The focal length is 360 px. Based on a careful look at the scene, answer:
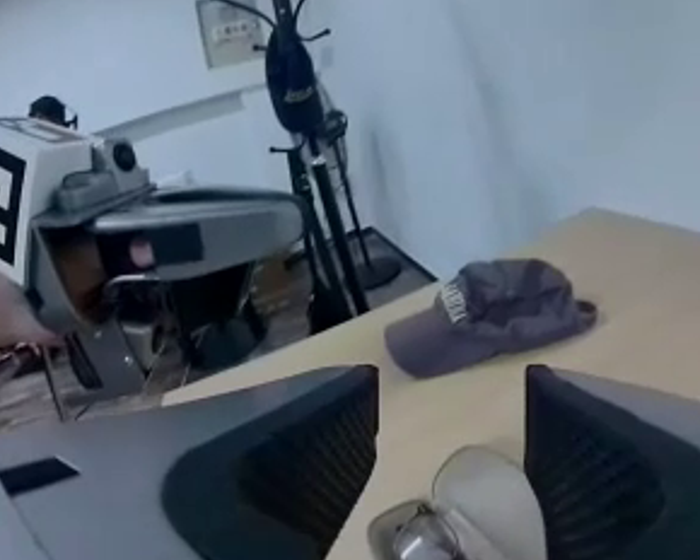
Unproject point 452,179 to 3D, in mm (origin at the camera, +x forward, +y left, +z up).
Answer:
(1581, -462, 452)

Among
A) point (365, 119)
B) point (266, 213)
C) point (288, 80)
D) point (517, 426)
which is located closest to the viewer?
point (266, 213)

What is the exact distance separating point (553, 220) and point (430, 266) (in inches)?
51.45

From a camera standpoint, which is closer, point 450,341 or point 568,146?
point 450,341

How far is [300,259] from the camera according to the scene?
9.878ft

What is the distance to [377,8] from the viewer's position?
1.602 m

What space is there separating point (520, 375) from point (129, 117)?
340.7 cm

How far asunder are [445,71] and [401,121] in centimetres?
62.0

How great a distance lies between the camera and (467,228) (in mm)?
1625

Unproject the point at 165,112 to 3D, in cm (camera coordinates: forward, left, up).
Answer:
(283.6, 161.8, 130.7)

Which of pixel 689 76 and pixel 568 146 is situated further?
pixel 568 146

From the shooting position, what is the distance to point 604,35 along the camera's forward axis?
56.2 centimetres

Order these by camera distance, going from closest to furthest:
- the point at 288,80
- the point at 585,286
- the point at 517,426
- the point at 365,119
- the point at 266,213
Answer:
the point at 266,213, the point at 517,426, the point at 585,286, the point at 288,80, the point at 365,119

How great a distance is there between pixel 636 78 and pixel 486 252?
3.442ft

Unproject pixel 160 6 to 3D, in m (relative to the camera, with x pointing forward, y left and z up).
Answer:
(2.478, 1.736, 2.127)

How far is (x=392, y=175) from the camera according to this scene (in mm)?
2359

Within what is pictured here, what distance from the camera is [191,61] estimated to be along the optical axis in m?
2.715

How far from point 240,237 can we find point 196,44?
337.1 centimetres

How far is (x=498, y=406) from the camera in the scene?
440mm

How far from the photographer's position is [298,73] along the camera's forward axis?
954 millimetres

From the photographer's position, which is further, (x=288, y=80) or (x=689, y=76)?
(x=288, y=80)

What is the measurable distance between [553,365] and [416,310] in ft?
0.935

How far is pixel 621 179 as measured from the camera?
0.707 meters
